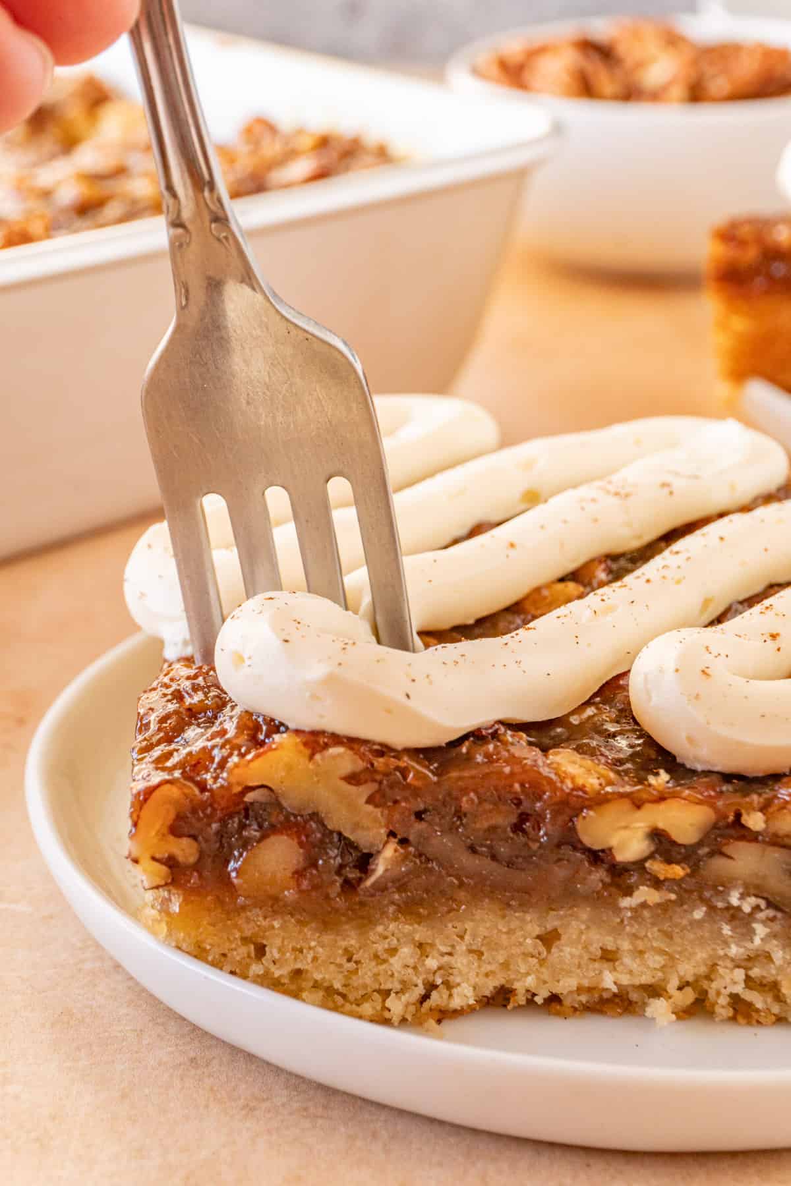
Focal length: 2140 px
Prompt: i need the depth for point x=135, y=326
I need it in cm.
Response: 32.6 cm.

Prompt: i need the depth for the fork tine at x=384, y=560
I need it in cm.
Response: 24.3 cm.

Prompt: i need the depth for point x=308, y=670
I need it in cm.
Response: 22.7 cm.

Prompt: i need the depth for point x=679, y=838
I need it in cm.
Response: 22.6 cm.

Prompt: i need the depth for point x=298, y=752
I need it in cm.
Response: 22.6 cm.

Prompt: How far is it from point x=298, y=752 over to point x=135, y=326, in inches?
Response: 4.7 in.

